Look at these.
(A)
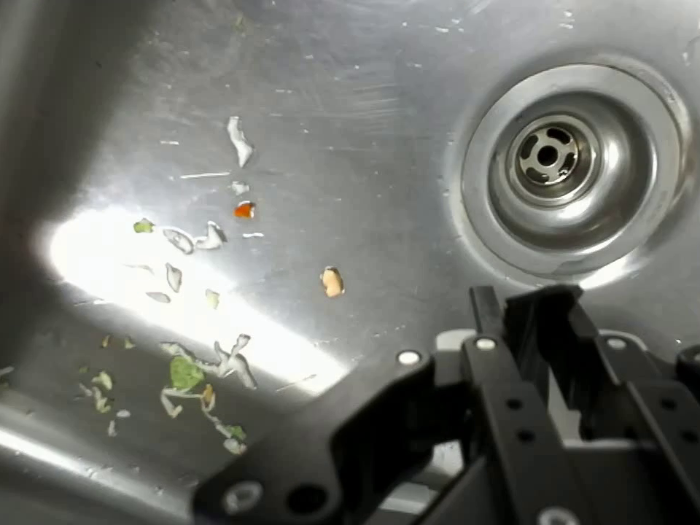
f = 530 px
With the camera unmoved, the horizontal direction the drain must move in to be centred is left.
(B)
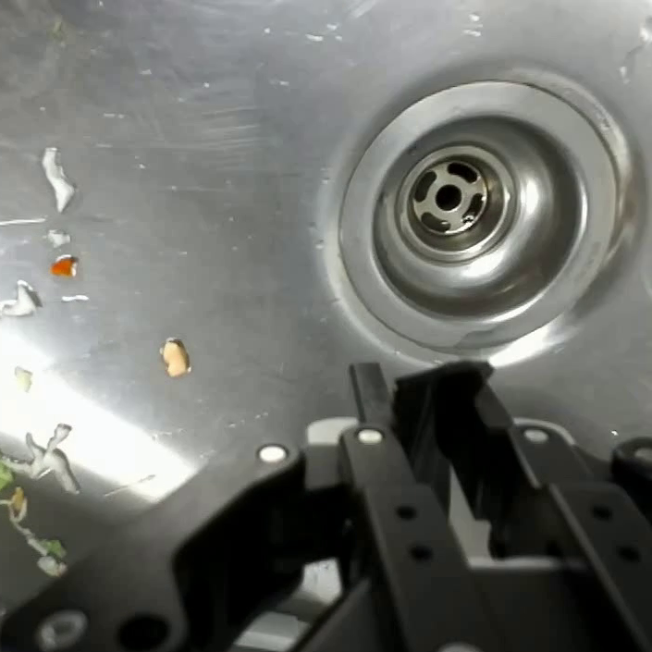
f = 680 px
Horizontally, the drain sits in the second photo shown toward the right.
